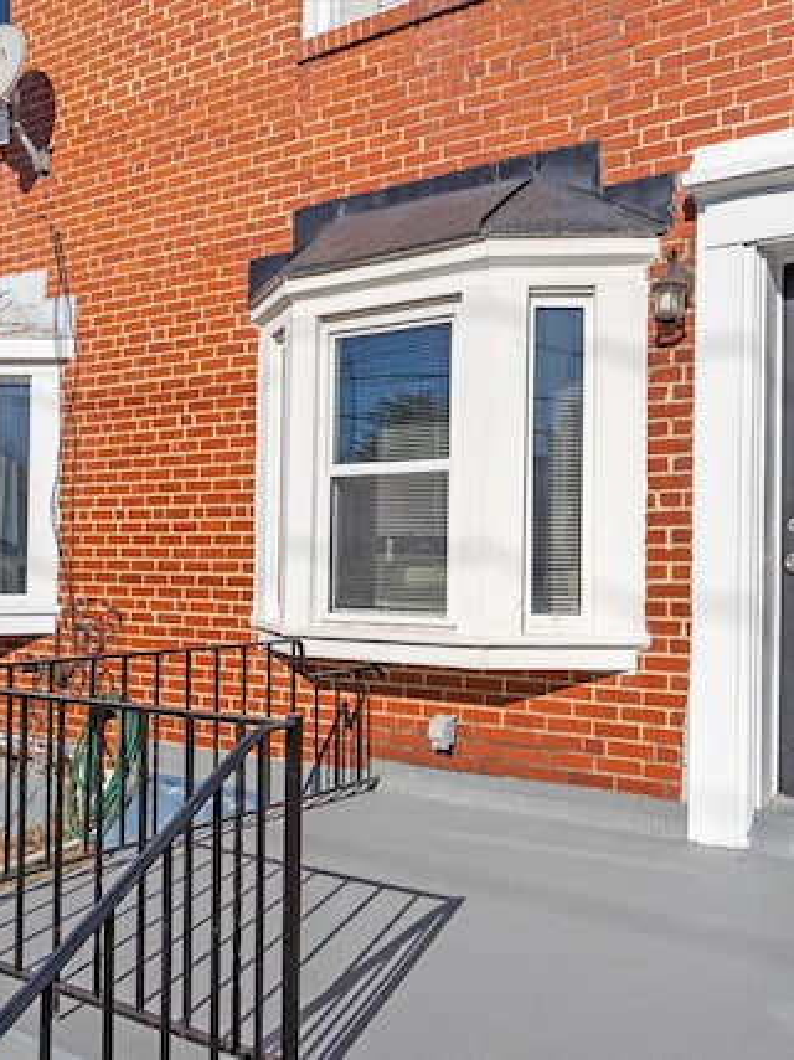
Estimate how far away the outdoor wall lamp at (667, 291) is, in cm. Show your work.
Edges: (676, 248), (662, 347)
Physical span ≈ 38.3 cm
Apparent span = √((676 - 662)² + (347 - 248)²) = 100 px
Focal length ≈ 1040 px
Distance = focal length × physical span / apparent span = 1040 × 38.3 / 100 = 398.3 cm
